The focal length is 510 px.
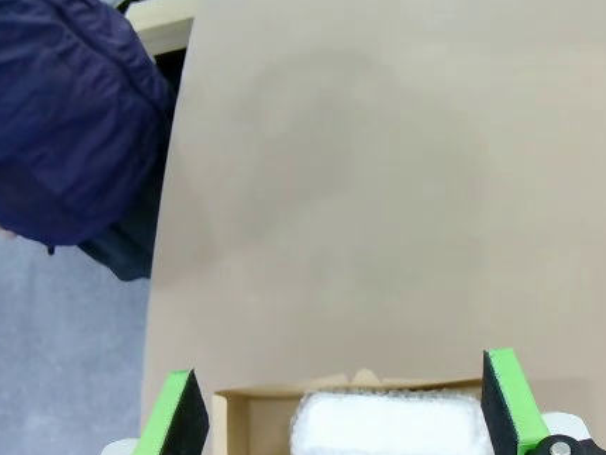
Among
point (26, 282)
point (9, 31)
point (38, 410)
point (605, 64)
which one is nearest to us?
point (9, 31)

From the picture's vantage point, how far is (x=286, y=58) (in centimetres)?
59.9

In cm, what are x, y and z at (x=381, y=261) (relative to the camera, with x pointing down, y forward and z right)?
(3.3, 48.7, 7.5)

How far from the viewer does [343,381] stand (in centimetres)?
38.6

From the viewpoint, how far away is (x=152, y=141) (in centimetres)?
70.0

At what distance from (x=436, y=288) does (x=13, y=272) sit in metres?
1.823

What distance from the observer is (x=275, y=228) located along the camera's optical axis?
523 mm

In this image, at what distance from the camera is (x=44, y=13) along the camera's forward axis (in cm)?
49.6

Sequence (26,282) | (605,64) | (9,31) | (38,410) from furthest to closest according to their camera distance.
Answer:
(26,282)
(38,410)
(605,64)
(9,31)

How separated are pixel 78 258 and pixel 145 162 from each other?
1.205m

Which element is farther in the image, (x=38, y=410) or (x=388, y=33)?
(x=38, y=410)

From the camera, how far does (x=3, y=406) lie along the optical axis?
1598 millimetres

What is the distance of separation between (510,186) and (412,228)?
4.34 inches

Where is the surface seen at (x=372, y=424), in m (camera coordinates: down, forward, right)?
(0.147, 0.360, 0.051)

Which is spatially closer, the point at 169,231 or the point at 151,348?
the point at 151,348

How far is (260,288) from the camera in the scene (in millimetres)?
504

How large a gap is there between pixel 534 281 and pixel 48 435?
1.676 meters

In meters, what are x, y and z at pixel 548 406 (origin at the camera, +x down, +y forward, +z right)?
(0.161, 0.403, 0.219)

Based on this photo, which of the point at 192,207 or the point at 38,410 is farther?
the point at 38,410

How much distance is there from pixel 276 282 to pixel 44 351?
1497 millimetres

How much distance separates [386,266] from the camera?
19.03 inches

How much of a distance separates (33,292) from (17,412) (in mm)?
449

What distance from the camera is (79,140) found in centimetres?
58.8
